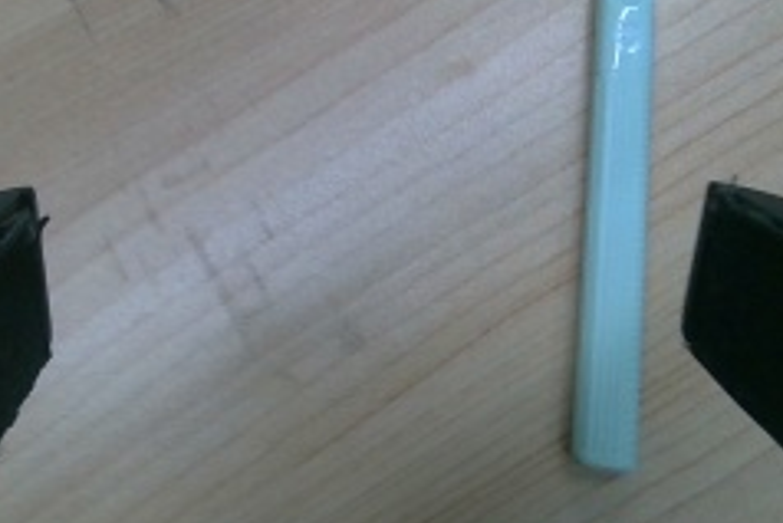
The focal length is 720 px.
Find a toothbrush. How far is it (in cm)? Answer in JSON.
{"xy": [620, 100], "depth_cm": 16.0}
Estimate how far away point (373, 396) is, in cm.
15.7
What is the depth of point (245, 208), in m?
0.17
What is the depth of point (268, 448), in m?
0.16
